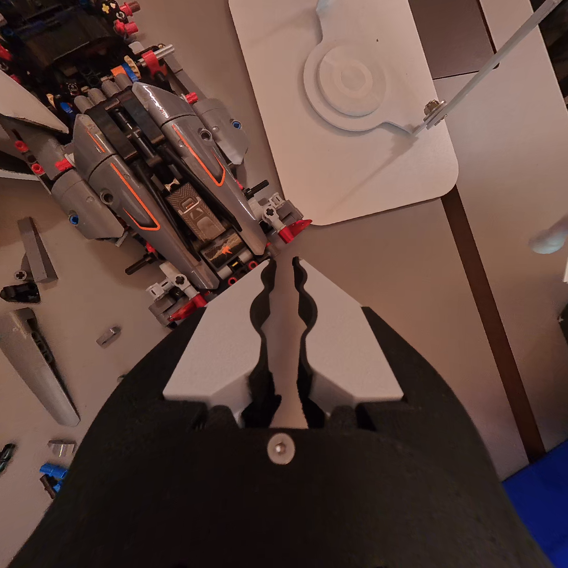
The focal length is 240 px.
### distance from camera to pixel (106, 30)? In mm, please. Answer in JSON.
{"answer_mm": 146}

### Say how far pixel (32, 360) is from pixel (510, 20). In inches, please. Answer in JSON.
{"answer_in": 21}

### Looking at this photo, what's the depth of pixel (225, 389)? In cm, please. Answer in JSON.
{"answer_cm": 6}

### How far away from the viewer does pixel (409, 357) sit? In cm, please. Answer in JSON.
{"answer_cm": 7}

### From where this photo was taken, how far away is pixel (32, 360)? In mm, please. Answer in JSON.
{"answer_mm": 155}

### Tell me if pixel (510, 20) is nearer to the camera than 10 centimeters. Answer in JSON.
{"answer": false}

